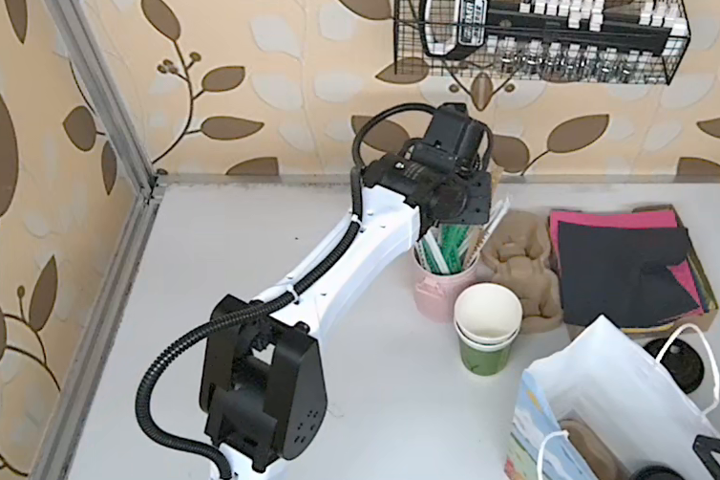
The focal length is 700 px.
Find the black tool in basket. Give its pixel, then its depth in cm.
(456, 16), 85.5 cm
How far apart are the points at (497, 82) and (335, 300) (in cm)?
63.7
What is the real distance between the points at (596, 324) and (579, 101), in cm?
52.5
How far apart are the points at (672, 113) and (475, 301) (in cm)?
50.8
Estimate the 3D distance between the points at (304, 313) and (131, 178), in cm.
81.3
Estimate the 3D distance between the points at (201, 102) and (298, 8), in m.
0.254
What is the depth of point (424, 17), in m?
0.860
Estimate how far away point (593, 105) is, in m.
1.150
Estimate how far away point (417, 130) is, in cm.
117.9
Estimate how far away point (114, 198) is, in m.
1.186
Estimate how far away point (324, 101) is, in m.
1.134
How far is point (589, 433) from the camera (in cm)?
88.1
